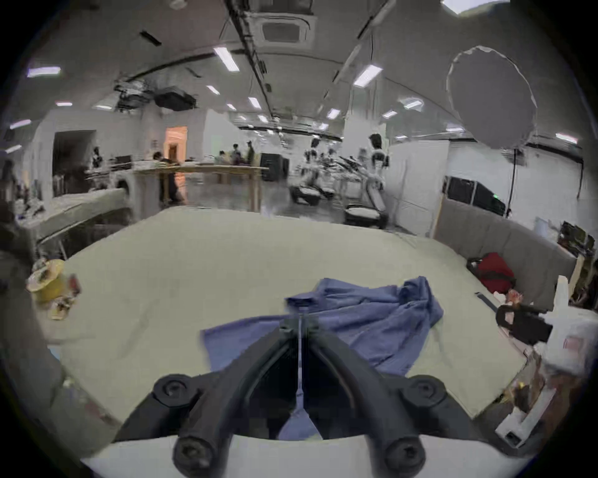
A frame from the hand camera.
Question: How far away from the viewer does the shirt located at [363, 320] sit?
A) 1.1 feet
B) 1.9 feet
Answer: A

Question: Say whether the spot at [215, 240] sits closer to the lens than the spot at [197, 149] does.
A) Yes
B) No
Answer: A

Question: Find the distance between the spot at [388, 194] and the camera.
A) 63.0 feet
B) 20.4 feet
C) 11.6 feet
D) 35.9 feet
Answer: C

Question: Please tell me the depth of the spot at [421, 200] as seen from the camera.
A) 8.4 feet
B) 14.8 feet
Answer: A

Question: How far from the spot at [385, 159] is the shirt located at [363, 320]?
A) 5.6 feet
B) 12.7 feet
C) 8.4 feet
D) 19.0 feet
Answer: C

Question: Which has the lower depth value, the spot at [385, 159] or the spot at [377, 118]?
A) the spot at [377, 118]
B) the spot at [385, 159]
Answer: B

